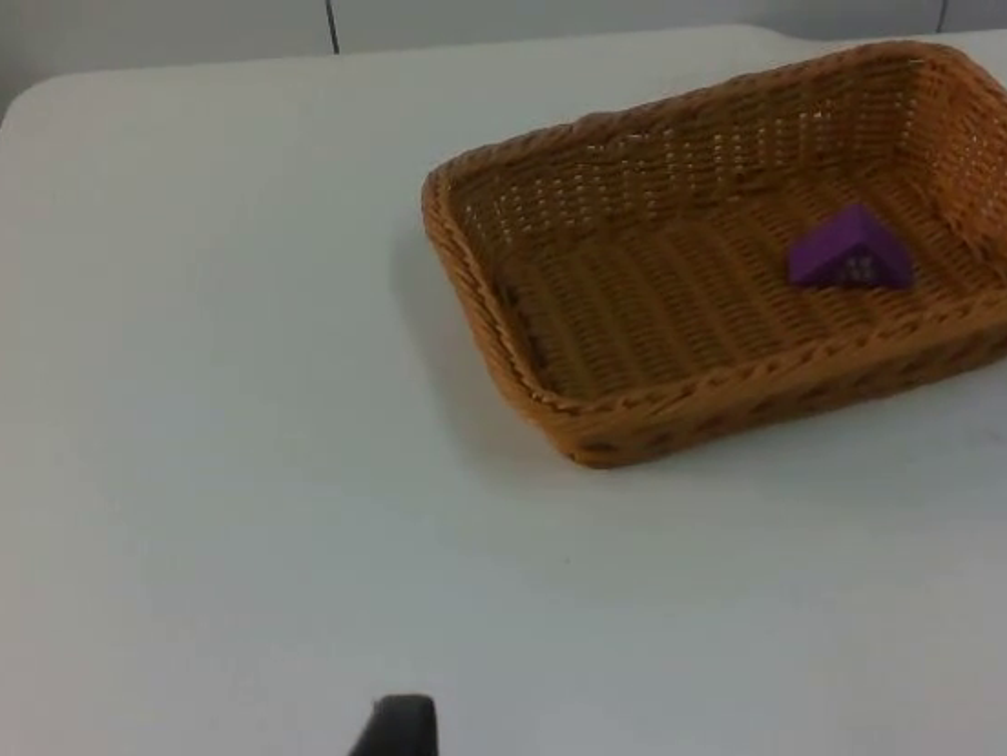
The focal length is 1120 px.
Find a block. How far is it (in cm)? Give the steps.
Position in the image: (851, 249)
Opposite edges: (850, 285), (853, 205)
Size in the image = √((853 − 850)² + (285 − 205)²) = 80 px
Actual size ≈ 4.0 cm
Depth = focal length × actual size ÷ size in the image = 1120 × 4.0 ÷ 80 = 56.0 cm
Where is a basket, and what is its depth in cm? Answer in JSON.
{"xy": [504, 366], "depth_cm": 49.1}
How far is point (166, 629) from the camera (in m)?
0.49
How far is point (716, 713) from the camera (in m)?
0.44
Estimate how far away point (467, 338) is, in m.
0.59
